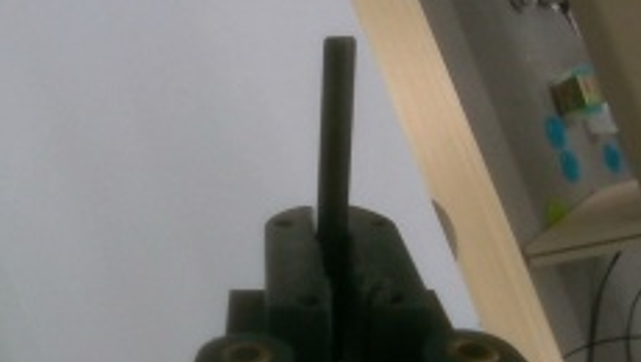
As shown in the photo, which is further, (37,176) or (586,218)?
(586,218)

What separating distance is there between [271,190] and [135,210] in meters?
0.064

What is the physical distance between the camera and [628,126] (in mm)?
1442

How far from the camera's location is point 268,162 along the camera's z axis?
0.842 ft

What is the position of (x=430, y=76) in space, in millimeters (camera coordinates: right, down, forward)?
(68, -65, 393)

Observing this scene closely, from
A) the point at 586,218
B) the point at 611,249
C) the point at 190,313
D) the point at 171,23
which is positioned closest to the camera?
the point at 190,313

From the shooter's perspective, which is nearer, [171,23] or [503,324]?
[171,23]

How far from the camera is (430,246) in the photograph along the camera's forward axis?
12.32 inches

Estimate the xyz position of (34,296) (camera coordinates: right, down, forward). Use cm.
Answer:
(-8.8, 3.5, 17.8)

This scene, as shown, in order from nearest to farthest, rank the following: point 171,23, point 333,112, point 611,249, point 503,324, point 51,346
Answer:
point 333,112 < point 51,346 < point 171,23 < point 503,324 < point 611,249

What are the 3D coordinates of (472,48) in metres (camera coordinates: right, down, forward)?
(0.412, -0.361, 1.726)

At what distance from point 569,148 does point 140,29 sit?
75.67 inches

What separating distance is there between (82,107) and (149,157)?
0.096 feet

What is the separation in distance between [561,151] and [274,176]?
71.78 inches

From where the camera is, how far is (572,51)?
2.151 meters

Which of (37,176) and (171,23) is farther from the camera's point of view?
(171,23)

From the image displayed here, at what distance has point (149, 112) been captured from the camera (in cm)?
22.5

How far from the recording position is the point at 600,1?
143.1 cm

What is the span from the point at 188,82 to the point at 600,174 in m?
2.063

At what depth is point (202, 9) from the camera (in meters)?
0.257

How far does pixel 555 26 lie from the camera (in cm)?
212.3

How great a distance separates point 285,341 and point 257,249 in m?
0.165

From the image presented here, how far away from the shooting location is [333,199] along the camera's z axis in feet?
0.319
